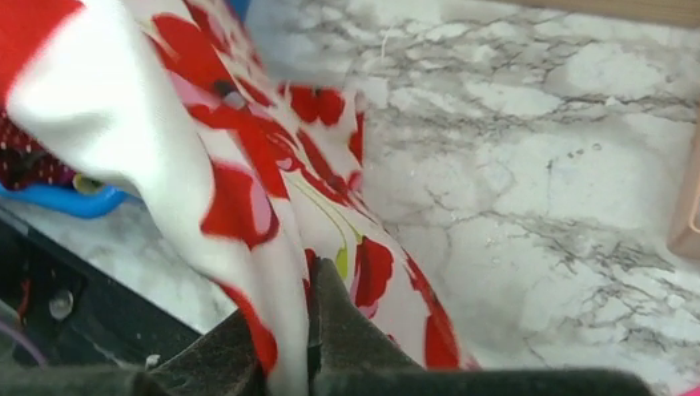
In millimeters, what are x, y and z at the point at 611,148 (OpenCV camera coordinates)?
(194, -37, 434)

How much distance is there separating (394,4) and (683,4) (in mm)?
228

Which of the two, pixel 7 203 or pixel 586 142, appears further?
pixel 7 203

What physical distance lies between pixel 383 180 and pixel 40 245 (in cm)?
38.0

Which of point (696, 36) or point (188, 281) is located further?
point (188, 281)

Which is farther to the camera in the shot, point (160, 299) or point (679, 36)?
point (160, 299)

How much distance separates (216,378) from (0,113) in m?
0.500

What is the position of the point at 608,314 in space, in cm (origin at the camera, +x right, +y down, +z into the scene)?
(18.1, 8.2, 41.0)

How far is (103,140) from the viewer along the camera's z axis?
100 millimetres

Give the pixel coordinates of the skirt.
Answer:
[95,72]

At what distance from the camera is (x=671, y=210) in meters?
0.412

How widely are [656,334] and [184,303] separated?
38.7cm

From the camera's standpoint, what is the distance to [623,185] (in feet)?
1.395

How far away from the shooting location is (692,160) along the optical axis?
0.397m

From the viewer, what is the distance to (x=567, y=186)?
0.438 meters

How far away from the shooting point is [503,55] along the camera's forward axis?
0.478 meters

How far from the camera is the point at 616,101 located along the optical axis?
43.9 centimetres

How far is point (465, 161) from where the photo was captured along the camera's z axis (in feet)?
1.541
